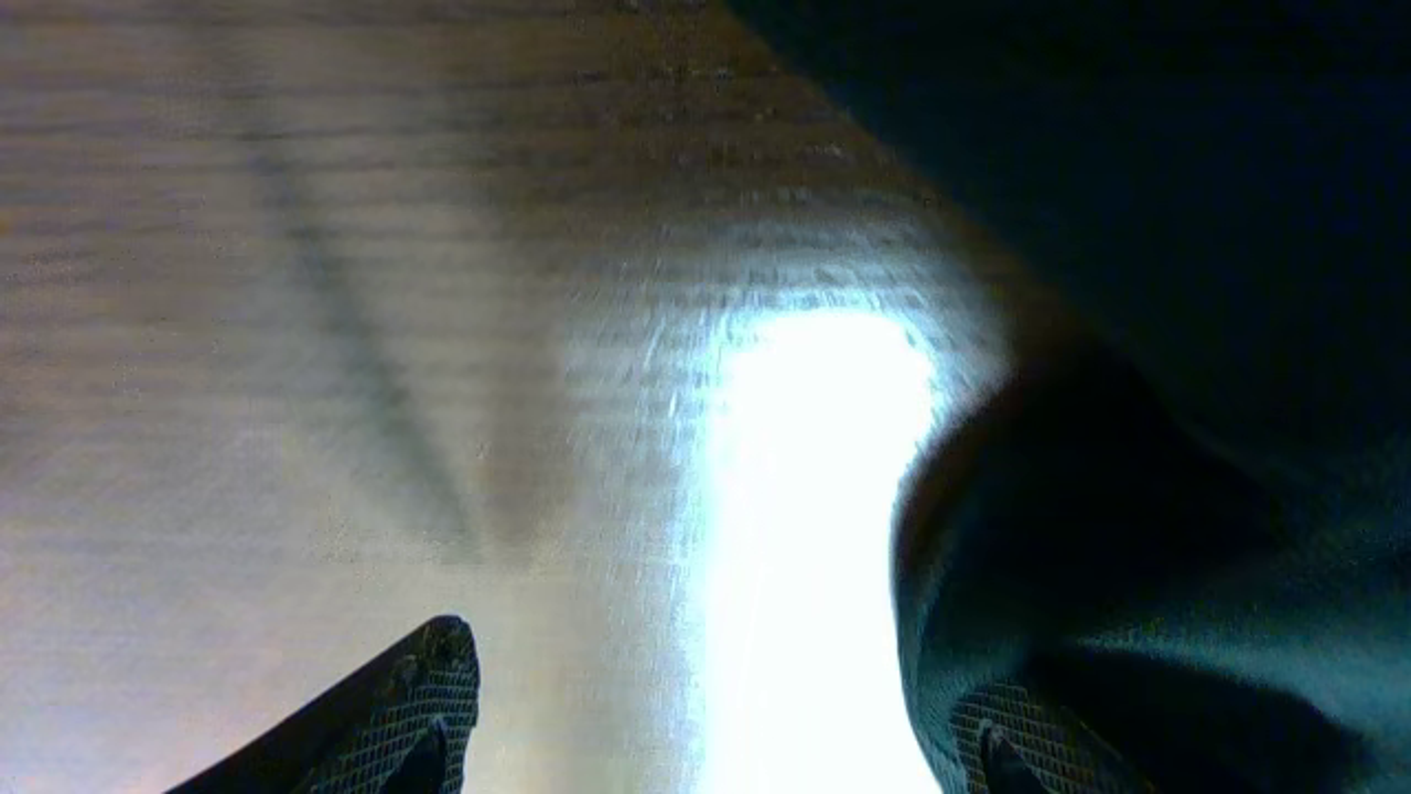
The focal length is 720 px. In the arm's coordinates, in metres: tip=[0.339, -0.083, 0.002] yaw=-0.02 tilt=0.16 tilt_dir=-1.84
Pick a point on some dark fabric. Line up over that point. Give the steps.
Dark fabric: pixel (1169, 140)
Where the gripper would land: (707, 590)
Offset right in the image ≈ 0.036 m
Offset up in the image ≈ 0.068 m
Image right, in the arm's axes = (cos(yaw), sin(yaw)) = (cos(-0.02), sin(-0.02)) = (1.000, -0.020)
Image up, in the arm's axes = (-sin(yaw), cos(yaw)) = (0.020, 1.000)
Move = offset right · image right + offset up · image up = 0.036 · (1.000, -0.020) + 0.068 · (0.020, 1.000) = (0.037, 0.067) m
Target = tip + move = (0.339, -0.083) + (0.037, 0.067) = (0.376, -0.016) m
Distance to move = √(0.037² + 0.067²) = 0.077 m
Lined up to begin with (within 0.02 m)? 0.077 ≥ 0.02, so no
